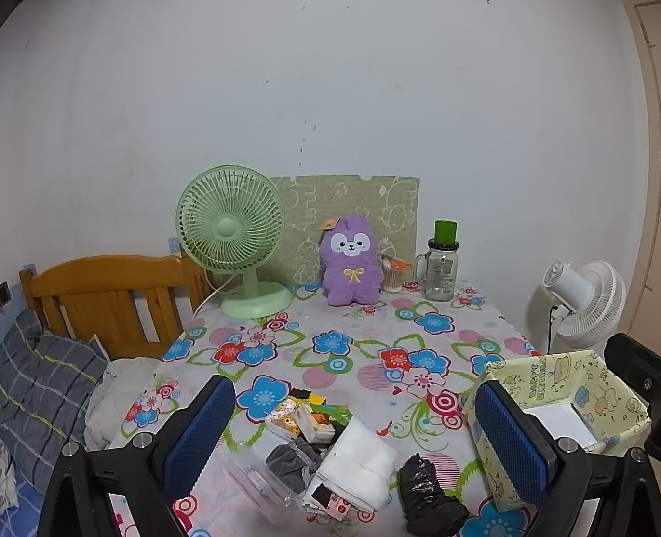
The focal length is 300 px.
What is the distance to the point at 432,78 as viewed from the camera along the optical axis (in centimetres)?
62.8

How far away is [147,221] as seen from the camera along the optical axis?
2.391ft

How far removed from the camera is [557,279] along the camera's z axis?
2.129 feet

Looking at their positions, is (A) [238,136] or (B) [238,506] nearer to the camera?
(B) [238,506]

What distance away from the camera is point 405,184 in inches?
28.55

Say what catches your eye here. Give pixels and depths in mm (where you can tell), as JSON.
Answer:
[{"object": "folded white cloth", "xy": [357, 463], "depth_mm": 242}, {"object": "purple plush", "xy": [350, 261], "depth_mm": 663}, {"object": "yellow cartoon-print fabric box", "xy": [562, 396], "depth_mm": 296}, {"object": "grey cloth", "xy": [293, 458], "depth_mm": 263}, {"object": "green-capped glass jar", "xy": [441, 265]}, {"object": "green fan", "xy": [232, 237], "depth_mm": 523}]

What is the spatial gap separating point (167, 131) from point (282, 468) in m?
0.804

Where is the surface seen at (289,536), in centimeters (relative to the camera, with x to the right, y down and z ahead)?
(-4.7, 25.3, 19.6)

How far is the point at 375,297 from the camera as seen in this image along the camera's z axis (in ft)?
2.204

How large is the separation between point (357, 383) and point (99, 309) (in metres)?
0.891

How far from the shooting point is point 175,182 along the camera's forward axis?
70.1cm

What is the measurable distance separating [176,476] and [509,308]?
101.0cm

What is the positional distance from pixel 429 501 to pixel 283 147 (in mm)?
739

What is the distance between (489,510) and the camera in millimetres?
196

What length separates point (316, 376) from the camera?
439mm

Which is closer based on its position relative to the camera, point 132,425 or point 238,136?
point 132,425

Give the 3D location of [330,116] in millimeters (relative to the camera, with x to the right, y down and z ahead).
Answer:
(-6, -375, 667)

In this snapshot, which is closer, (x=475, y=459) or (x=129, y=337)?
(x=475, y=459)
